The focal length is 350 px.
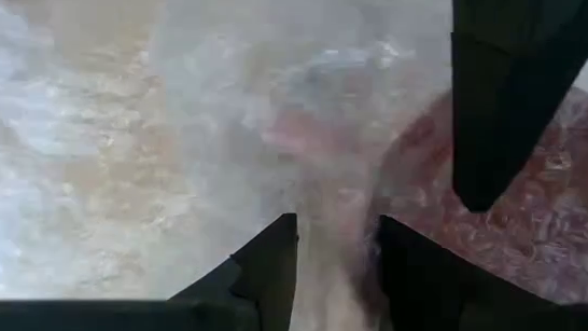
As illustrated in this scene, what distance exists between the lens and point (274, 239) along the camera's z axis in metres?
0.084

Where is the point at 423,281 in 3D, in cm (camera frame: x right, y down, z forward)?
(2.7, 2.4, 7.1)

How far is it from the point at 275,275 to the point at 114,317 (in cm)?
4.1

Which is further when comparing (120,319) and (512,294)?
(512,294)

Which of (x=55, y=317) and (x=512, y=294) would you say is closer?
(x=55, y=317)

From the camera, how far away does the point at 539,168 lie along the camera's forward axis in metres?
0.092

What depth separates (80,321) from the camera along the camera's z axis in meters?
0.035

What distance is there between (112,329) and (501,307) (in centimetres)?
5.3

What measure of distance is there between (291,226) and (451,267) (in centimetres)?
4.2

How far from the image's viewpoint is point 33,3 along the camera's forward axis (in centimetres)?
15.9

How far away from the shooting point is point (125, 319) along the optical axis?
0.034 metres

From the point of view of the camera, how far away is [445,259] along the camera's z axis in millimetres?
72

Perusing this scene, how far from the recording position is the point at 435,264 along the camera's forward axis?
0.233 feet

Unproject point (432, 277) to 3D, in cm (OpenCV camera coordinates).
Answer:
(2.8, 2.3, 6.9)

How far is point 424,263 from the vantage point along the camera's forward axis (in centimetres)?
7.3

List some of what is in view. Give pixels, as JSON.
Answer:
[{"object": "bubble wrap", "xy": [335, 240]}, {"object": "mug", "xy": [529, 231]}]
